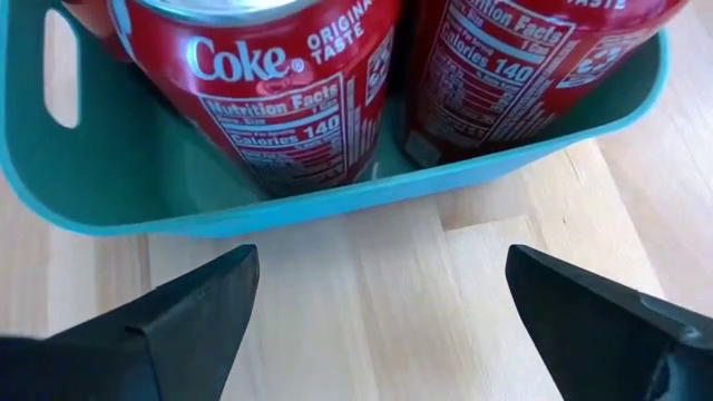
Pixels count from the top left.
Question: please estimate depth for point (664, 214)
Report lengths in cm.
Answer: 18.3

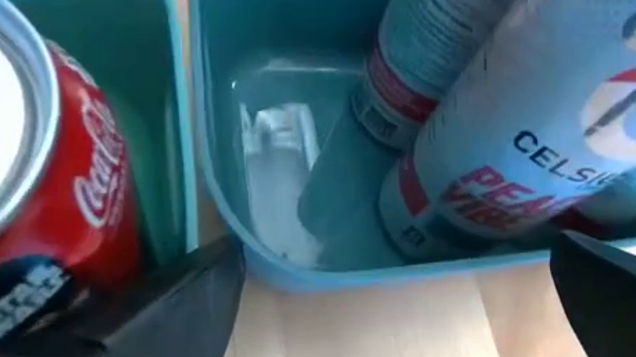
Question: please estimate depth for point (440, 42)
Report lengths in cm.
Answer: 15.6

